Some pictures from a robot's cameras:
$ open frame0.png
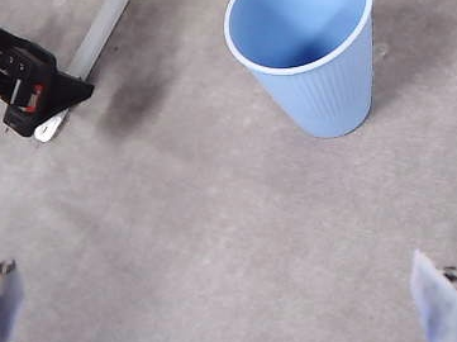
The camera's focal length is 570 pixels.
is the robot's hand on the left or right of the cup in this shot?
left
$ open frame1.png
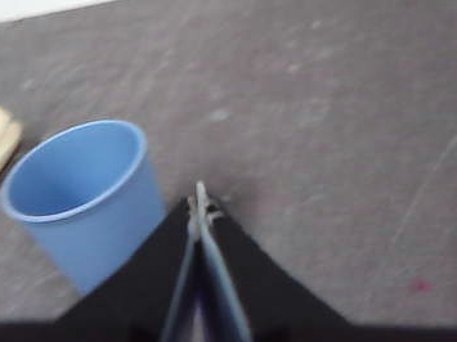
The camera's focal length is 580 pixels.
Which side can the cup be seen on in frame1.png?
left
